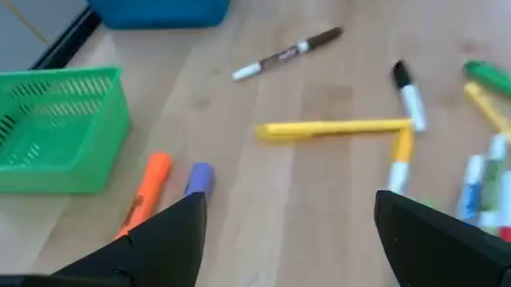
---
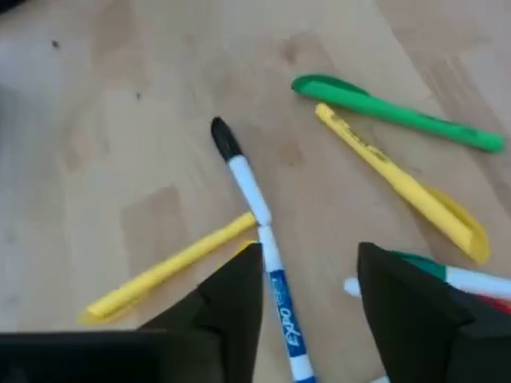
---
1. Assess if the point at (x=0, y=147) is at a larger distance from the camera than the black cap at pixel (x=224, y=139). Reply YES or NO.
YES.
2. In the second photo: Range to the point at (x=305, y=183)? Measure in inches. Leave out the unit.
8.9
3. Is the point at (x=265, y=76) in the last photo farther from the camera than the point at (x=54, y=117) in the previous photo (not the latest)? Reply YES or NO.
NO.
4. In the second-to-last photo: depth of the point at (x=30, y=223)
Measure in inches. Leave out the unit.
10.6
